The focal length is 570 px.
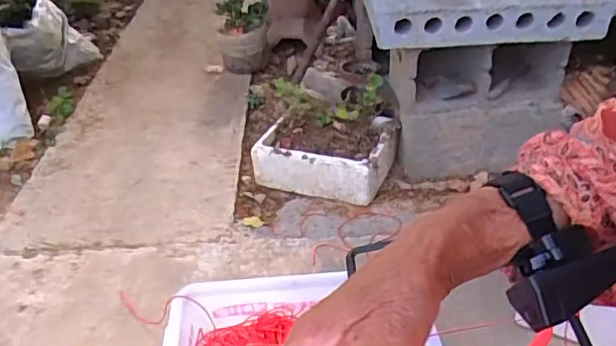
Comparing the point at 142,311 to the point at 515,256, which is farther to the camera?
the point at 142,311

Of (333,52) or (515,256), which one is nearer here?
(515,256)

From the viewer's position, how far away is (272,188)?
4.681 ft

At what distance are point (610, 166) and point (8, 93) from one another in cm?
169.5

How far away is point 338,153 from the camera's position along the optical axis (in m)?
1.36

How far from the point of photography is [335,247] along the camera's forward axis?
122.4cm

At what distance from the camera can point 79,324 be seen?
106.0 cm

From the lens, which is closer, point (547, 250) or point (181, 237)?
point (547, 250)

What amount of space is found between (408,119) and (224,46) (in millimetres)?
833

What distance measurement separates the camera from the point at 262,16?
192.7cm

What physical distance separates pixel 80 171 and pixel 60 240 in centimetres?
26.6

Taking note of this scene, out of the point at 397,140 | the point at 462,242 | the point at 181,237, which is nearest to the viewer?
the point at 462,242

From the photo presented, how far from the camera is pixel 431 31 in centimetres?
117.4

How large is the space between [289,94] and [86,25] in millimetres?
1453

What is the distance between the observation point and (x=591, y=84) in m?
1.83

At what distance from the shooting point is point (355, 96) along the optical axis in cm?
155.3

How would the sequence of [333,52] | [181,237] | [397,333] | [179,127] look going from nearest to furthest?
[397,333] → [181,237] → [179,127] → [333,52]

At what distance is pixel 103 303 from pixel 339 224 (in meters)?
0.53

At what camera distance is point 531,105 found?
134.0cm

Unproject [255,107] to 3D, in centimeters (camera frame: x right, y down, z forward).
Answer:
(-16.3, -20.4, 176.0)

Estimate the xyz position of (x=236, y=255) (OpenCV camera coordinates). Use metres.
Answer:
(-0.154, 0.177, 1.220)

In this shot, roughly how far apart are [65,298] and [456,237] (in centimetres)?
100.8

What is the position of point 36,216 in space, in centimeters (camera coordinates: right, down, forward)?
(-65.9, 10.6, 138.0)
